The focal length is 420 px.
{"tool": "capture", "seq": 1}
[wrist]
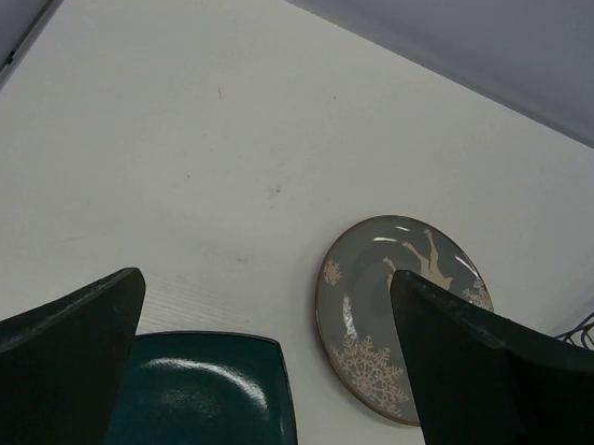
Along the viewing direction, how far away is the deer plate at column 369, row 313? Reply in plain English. The deer plate at column 369, row 313 has a depth from the camera of 431 mm.
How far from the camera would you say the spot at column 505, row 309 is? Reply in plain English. Along the camera's viewing axis, the spot at column 505, row 309 is 499 mm out.
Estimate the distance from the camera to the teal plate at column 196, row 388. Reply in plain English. In camera coordinates, the teal plate at column 196, row 388 has a depth of 334 mm.
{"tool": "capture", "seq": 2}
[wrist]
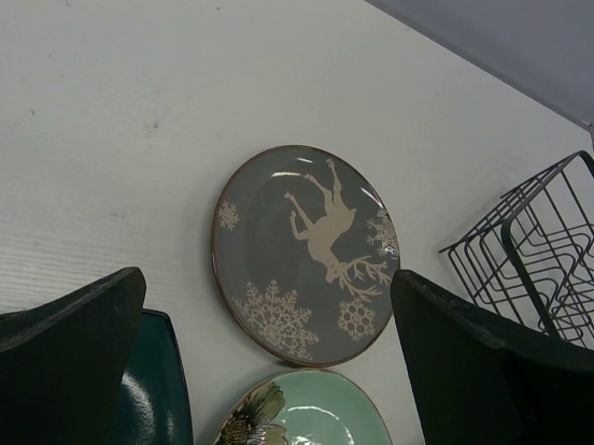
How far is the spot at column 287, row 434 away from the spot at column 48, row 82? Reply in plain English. The distance of the spot at column 287, row 434 from the spot at column 48, row 82 is about 356 mm.
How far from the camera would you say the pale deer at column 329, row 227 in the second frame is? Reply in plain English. From the lens, the pale deer at column 329, row 227 in the second frame is about 435 mm away.
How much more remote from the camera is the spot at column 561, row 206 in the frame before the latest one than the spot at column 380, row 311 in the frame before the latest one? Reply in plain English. The depth offset of the spot at column 561, row 206 in the frame before the latest one relative to the spot at column 380, row 311 in the frame before the latest one is 169 mm.
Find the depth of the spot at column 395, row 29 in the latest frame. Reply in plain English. The spot at column 395, row 29 in the latest frame appears at a camera distance of 596 mm.
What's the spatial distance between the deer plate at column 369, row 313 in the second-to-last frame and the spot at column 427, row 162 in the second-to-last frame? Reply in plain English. Measured in 3D, the distance from the deer plate at column 369, row 313 in the second-to-last frame to the spot at column 427, row 162 in the second-to-last frame is 227 mm.
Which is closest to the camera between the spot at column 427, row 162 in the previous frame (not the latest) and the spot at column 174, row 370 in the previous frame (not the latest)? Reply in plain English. Of the spot at column 174, row 370 in the previous frame (not the latest) and the spot at column 427, row 162 in the previous frame (not the latest), the one nearer the lens is the spot at column 174, row 370 in the previous frame (not the latest).
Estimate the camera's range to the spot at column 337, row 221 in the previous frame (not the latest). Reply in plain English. Along the camera's viewing axis, the spot at column 337, row 221 in the previous frame (not the latest) is 467 mm out.
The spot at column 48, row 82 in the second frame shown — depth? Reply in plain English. The spot at column 48, row 82 in the second frame shown appears at a camera distance of 332 mm.
